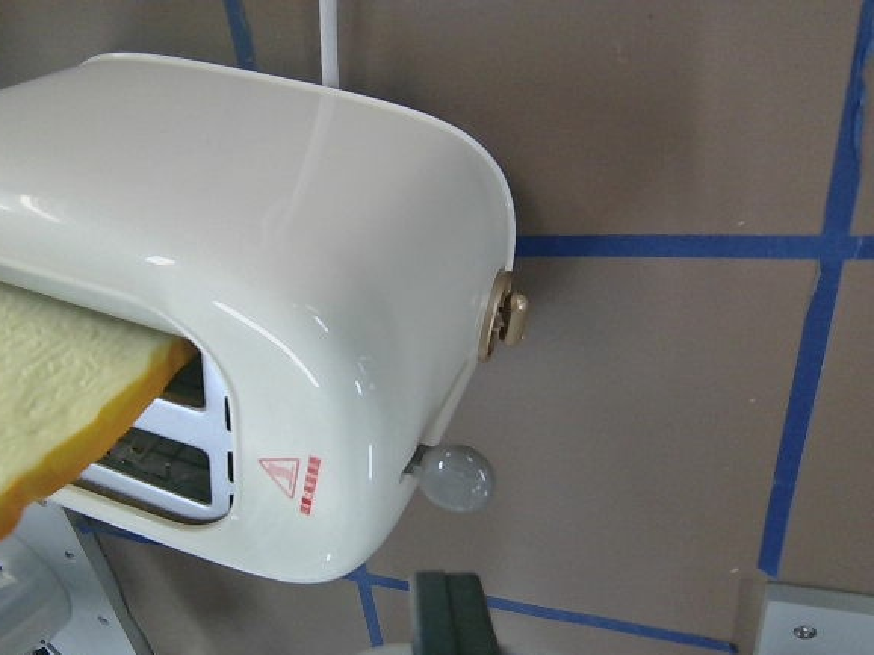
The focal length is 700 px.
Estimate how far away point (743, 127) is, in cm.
26.5
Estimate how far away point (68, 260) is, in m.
0.196
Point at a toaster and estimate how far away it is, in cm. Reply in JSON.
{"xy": [318, 233], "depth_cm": 20.6}
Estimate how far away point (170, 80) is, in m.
0.286
